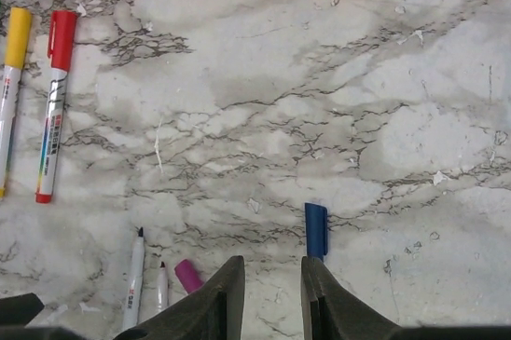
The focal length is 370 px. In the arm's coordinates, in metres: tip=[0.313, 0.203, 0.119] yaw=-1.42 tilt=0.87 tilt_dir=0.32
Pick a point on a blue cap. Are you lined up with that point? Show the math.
Blue cap: at (316, 214)
Spot straight below the gripper: (306, 242)
Offset right in the picture ≈ 0.008 m
Offset up in the picture ≈ 0.018 m
Picture right, in the arm's axes = (cos(yaw), sin(yaw)) = (cos(-1.42), sin(-1.42)) = (0.150, -0.989)
Picture up, in the arm's axes = (-sin(yaw), cos(yaw)) = (0.989, 0.150)
Move = offset right · picture right + offset up · picture up = 0.008 · (0.150, -0.989) + 0.018 · (0.989, 0.150) = (0.019, -0.005) m
New position = tip + move = (0.313, 0.203) + (0.019, -0.005) = (0.332, 0.198) m
Distance to move = √(0.019² + (-0.005)²) = 0.01965 m
Lined up (within 0.02 m)? 0.01965 < 0.02, so yes
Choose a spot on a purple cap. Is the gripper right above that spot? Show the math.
Purple cap: at (187, 275)
Spot straight below the gripper: (306, 242)
Offset right in the picture ≈ -0.083 m
Offset up in the picture ≈ -0.023 m
Picture right, in the arm's axes = (cos(yaw), sin(yaw)) = (cos(-1.42), sin(-1.42)) = (0.150, -0.989)
Picture up, in the arm's axes = (-sin(yaw), cos(yaw)) = (0.989, 0.150)
Move = offset right · picture right + offset up · picture up = -0.083 · (0.150, -0.989) + (-0.023) · (0.989, 0.150) = (-0.035, 0.079) m
New position = tip + move = (0.313, 0.203) + (-0.035, 0.079) = (0.278, 0.282) m
Distance to move = √((-0.035)² + 0.079²) = 0.086 m
Lined up (within 0.02 m)? 0.086 ≥ 0.02, so no
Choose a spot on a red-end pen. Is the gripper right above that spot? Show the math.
Red-end pen: at (61, 39)
Spot straight below the gripper: (306, 242)
Offset right in the picture ≈ -0.174 m
Offset up in the picture ≈ 0.146 m
Picture right, in the arm's axes = (cos(yaw), sin(yaw)) = (cos(-1.42), sin(-1.42)) = (0.150, -0.989)
Picture up, in the arm's axes = (-sin(yaw), cos(yaw)) = (0.989, 0.150)
Move = offset right · picture right + offset up · picture up = -0.174 · (0.150, -0.989) + 0.146 · (0.989, 0.150) = (0.118, 0.194) m
New position = tip + move = (0.313, 0.203) + (0.118, 0.194) = (0.431, 0.397) m
Distance to move = √(0.118² + 0.194²) = 0.227 m
Lined up (within 0.02 m)? 0.227 ≥ 0.02, so no
